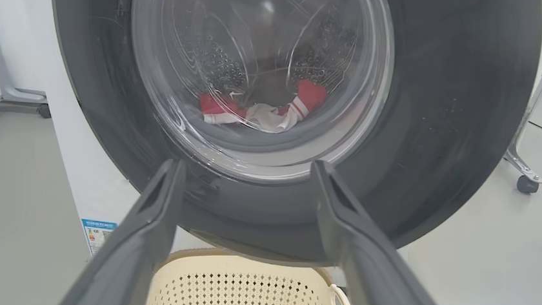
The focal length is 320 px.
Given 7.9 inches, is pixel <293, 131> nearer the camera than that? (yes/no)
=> no
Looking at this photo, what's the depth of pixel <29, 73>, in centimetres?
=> 106.7
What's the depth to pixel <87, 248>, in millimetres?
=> 652
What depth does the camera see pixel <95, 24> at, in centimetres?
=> 35.6
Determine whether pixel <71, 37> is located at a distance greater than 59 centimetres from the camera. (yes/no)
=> no
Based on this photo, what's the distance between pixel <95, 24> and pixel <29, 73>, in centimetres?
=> 98.5
